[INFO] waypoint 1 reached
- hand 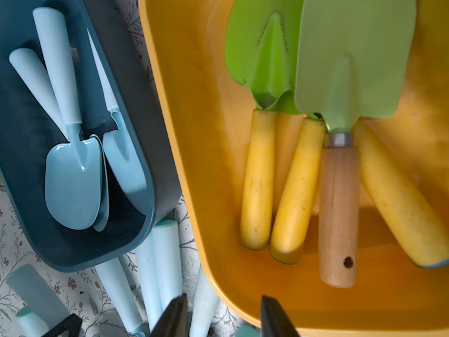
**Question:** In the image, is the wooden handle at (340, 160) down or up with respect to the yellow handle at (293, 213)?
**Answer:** Up

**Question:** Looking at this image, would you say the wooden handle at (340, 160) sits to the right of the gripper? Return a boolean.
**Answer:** True

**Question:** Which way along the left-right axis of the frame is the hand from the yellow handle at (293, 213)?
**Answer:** Left

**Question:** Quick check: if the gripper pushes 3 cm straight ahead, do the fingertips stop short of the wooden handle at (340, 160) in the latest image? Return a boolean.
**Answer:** True

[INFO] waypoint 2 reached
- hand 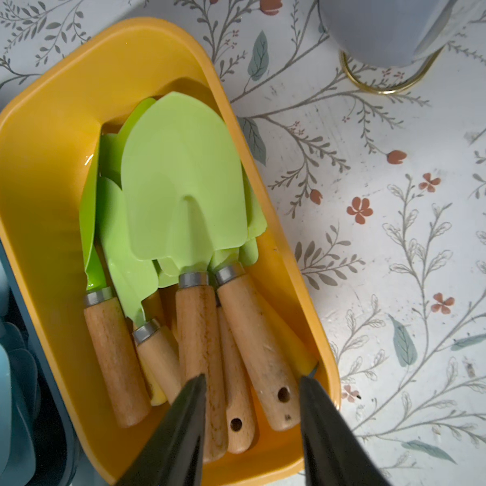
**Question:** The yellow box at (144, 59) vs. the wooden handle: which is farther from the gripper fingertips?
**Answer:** The yellow box

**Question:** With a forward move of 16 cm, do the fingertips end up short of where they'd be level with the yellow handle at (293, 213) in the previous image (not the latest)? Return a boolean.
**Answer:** False

